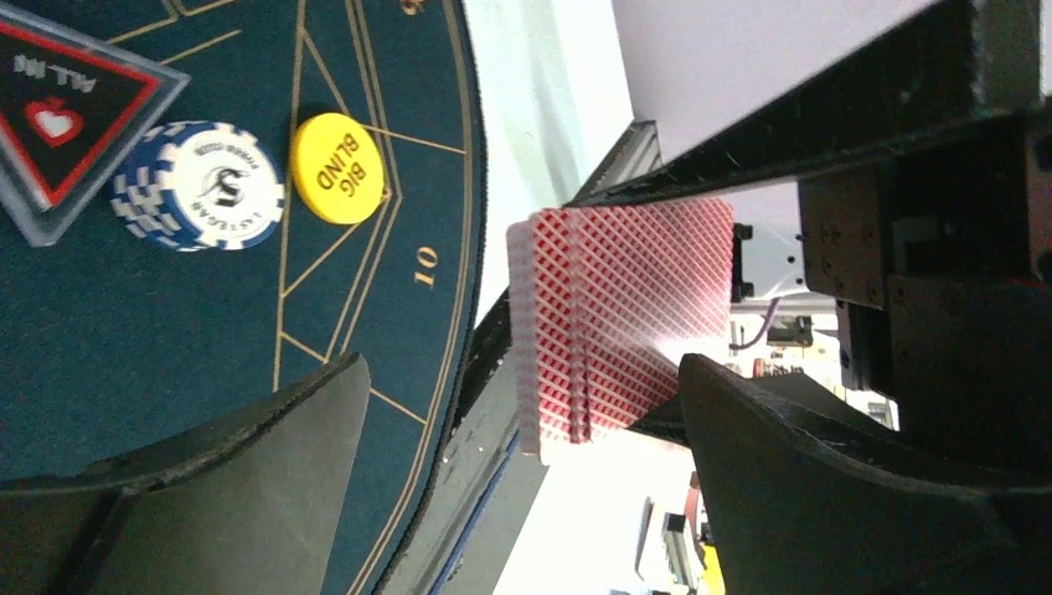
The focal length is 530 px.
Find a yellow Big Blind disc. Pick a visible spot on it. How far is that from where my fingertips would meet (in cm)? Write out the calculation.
Where the fingertips would meet: at (521, 362), depth: about 14.9 cm
Yellow Big Blind disc: at (338, 167), depth: about 24.2 cm
Ahead = object depth - fingertip depth = 24.2 - 14.9 = 9.3 cm
Right of the fingertips: about -8.5 cm
Down from the fingertips: about -7.7 cm
Straight-line distance = sqrt(ahead^2 + right^2 + down^2) = sqrt(9.3^2 + (-8.5)^2 + (-7.7)^2) = 14.8 cm
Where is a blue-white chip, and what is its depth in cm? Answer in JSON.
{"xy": [199, 186], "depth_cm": 16.1}
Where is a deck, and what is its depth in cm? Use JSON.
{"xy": [620, 316], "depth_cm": 14.6}
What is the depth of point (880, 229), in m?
0.135
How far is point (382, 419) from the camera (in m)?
0.273
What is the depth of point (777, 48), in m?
0.633
